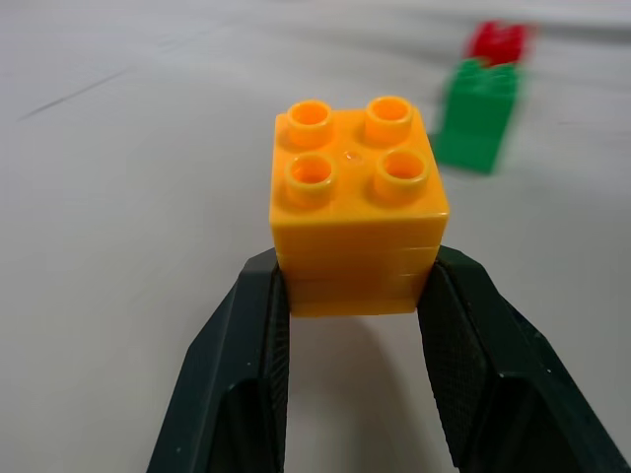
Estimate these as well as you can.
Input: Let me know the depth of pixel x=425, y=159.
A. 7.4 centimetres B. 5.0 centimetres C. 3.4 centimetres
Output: A
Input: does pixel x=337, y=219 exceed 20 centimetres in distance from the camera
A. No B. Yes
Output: A
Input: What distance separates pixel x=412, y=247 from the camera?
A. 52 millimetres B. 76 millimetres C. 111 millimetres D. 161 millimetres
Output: B
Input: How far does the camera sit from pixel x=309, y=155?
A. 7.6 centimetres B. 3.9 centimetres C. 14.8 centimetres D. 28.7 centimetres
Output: A
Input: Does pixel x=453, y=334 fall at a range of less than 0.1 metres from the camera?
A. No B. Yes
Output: B
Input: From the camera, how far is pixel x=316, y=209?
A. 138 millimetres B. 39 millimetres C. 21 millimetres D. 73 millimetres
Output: D
